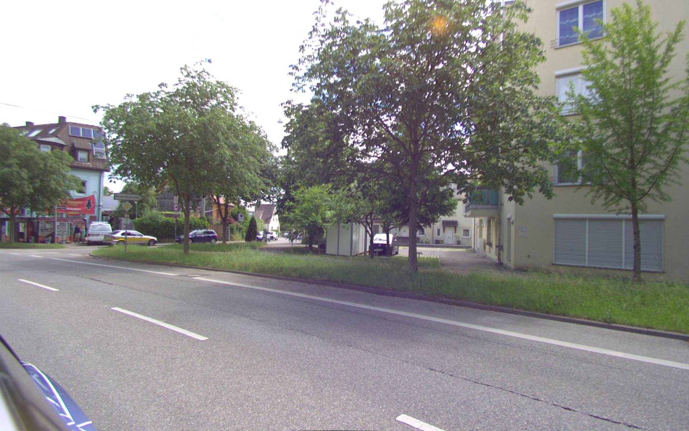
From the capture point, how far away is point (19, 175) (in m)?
26.1

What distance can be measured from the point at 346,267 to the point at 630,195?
9.31m

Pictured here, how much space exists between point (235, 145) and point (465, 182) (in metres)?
10.5

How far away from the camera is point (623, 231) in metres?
13.8

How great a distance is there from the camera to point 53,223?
3403cm

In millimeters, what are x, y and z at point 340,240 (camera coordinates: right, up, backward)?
(94, -1556, -21688)

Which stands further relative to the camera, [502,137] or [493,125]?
[502,137]

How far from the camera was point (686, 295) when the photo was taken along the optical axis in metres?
6.93

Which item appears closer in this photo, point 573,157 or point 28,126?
point 573,157

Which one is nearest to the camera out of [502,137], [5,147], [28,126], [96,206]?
[502,137]

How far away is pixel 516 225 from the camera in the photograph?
15901 millimetres

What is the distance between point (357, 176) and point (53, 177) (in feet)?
91.2

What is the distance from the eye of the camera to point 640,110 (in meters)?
10.9

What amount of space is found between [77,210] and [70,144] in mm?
7162

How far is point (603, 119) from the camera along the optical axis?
1227 centimetres

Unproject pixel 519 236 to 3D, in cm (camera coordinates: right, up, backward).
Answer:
(798, -96, -1583)

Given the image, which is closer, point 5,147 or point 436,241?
point 5,147

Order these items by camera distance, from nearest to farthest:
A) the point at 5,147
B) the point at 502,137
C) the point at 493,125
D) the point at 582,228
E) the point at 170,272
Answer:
the point at 493,125 → the point at 502,137 → the point at 170,272 → the point at 582,228 → the point at 5,147

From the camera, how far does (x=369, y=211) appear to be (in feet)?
59.4

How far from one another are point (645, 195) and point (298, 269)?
10.9 metres

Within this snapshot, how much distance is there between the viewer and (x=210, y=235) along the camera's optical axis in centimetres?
3618

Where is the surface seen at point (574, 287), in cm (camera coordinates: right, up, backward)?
(485, -146, -738)

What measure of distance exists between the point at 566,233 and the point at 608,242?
1.43 m
